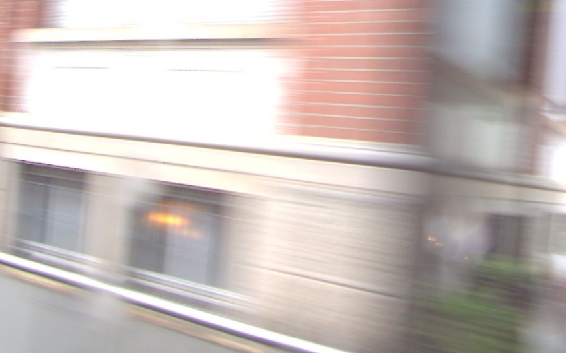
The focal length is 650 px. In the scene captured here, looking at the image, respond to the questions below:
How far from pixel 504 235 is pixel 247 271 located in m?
3.42

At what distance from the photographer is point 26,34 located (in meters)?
6.73

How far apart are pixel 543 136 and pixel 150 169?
4.47m

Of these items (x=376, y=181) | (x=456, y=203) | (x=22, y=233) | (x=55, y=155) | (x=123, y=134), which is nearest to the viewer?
(x=376, y=181)

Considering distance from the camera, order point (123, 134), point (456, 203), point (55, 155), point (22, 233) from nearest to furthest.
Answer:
point (456, 203)
point (123, 134)
point (55, 155)
point (22, 233)

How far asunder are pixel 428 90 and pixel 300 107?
914 millimetres

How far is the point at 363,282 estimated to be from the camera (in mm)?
4080

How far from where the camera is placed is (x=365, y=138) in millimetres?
4281

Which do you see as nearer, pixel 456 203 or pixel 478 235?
pixel 456 203

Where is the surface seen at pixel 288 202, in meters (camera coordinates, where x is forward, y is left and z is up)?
(4.45, -0.05, -0.17)

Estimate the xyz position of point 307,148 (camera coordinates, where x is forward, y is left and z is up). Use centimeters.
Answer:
(448, -18, 18)

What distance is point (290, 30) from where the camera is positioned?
483 cm

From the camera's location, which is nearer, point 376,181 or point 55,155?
point 376,181

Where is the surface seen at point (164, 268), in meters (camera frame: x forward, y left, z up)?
(5.47, 0.96, -0.73)

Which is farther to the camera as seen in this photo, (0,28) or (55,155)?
(0,28)

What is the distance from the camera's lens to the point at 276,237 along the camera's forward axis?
14.8ft

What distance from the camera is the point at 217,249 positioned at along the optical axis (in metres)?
5.24

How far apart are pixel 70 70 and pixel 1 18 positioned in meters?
1.06

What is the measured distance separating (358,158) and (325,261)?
0.69m

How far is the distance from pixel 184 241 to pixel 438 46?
249 cm

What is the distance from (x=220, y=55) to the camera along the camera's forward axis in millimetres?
5331

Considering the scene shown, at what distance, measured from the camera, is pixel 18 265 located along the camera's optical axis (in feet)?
21.3

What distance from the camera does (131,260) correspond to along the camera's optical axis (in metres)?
5.81
